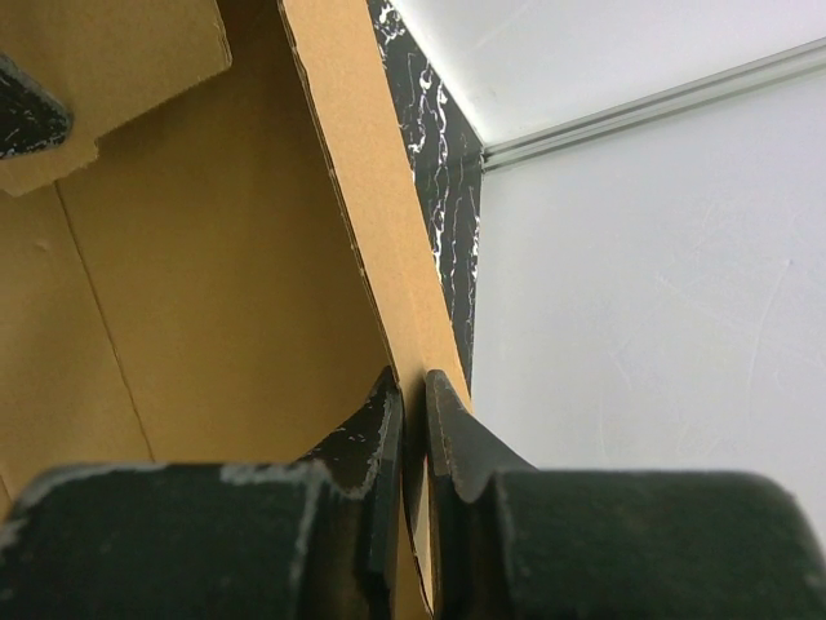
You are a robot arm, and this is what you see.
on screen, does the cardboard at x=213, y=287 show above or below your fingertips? Above.
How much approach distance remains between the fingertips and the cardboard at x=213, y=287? Approximately 4.8 cm.
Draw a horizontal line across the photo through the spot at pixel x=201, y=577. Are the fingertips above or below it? Above.
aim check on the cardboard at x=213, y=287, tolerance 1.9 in No.
